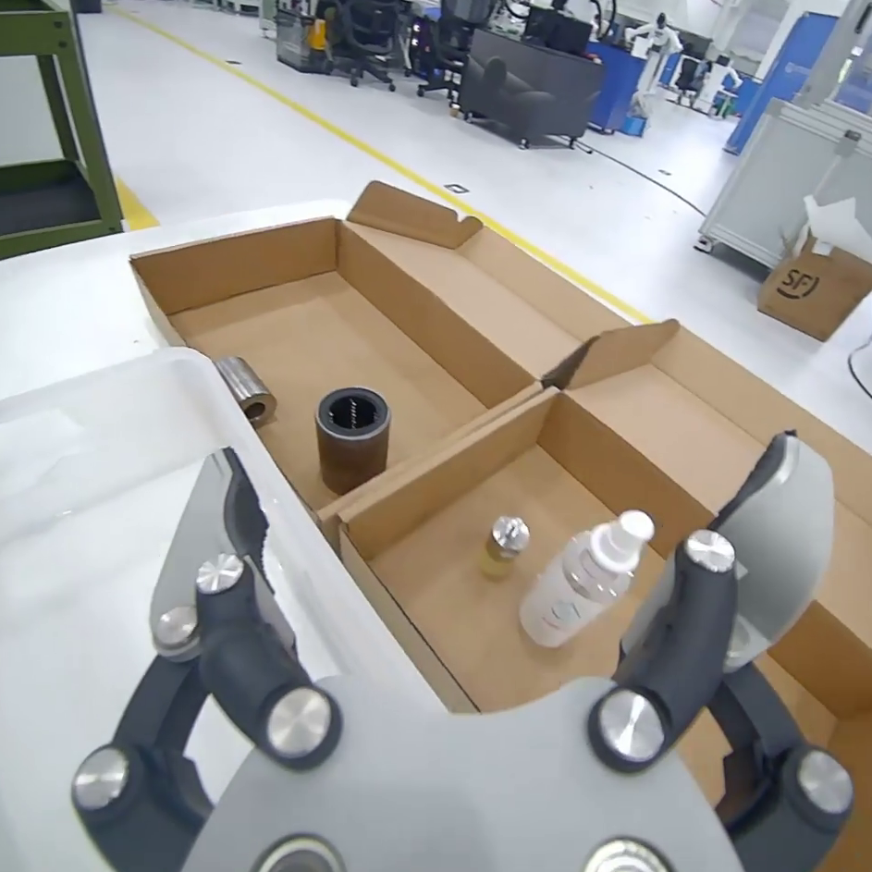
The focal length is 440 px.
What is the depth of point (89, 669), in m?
0.24
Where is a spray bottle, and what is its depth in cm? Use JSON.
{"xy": [585, 577], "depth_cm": 23.0}
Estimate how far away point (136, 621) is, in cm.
25.8
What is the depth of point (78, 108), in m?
0.61
